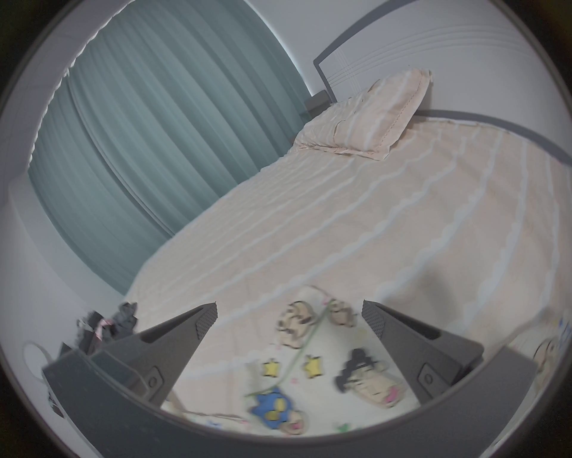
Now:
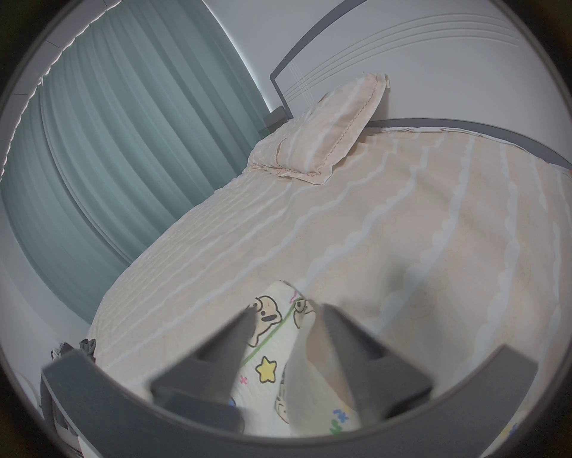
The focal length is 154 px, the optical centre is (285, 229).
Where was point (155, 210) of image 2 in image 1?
[198, 187]
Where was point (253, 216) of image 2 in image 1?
[322, 183]
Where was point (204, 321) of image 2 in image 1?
[298, 258]
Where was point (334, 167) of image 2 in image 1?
[391, 147]
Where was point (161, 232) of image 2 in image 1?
[206, 207]
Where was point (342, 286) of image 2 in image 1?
[415, 222]
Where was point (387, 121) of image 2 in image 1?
[430, 111]
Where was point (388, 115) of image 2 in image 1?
[431, 106]
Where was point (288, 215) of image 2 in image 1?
[359, 181]
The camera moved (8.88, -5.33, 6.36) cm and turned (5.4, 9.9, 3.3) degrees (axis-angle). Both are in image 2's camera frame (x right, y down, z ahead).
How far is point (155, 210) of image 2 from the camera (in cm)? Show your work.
Match in image 1: (198, 187)
Lens distortion: too large to triangulate
Depth: about 97.8 cm
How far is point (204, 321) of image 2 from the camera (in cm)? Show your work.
Match in image 1: (298, 258)
Lens distortion: too large to triangulate
Depth: about 17.2 cm
